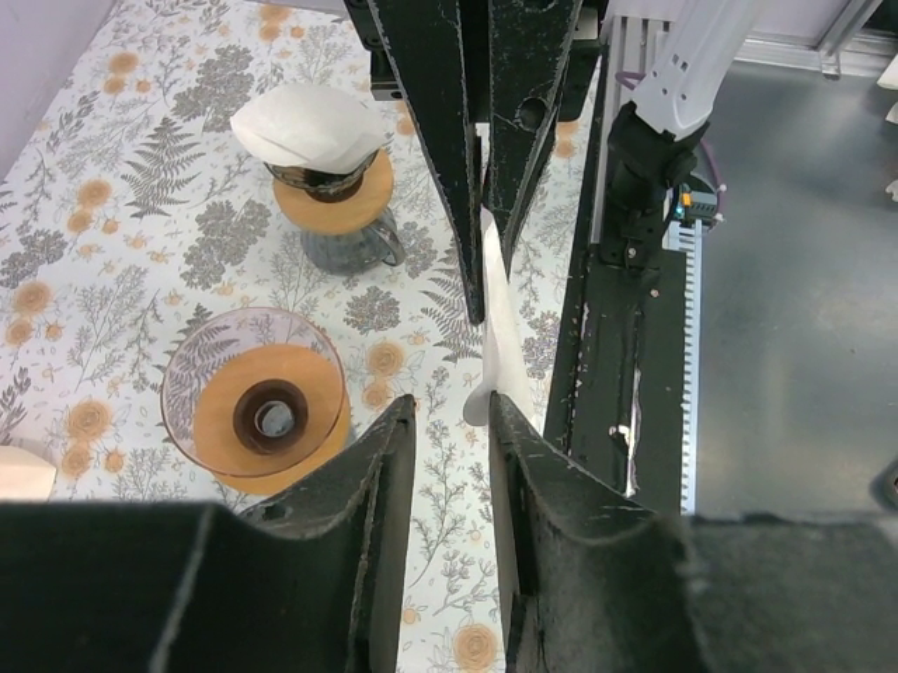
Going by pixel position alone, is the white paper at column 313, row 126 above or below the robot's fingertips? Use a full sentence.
In the 2D image, the white paper at column 313, row 126 is above the robot's fingertips.

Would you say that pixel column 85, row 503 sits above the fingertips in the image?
No.

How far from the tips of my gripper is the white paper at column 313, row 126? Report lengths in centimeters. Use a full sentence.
Right now, the white paper at column 313, row 126 is 41.7 centimeters from the gripper tips.

